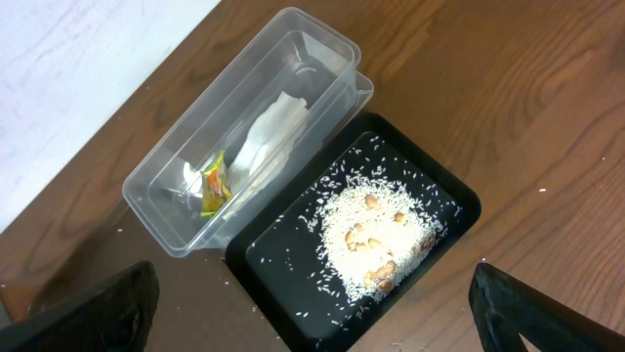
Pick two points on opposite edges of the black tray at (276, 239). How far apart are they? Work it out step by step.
Physical size ≈ 28.7 cm
Edges: (268, 318), (428, 155)
Apparent size = √((428 - 268)² + (318 - 155)²) = 228 px
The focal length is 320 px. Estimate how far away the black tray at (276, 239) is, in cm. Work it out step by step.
Depth = focal length · physical size / apparent size = 320 · 28.7 / 228 = 40.3 cm
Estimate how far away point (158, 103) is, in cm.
54.5
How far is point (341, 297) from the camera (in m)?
0.39
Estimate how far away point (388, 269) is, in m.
0.38
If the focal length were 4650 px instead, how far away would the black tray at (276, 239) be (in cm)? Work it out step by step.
Depth = focal length · physical size / apparent size = 4650 · 28.7 / 228 = 585.3 cm
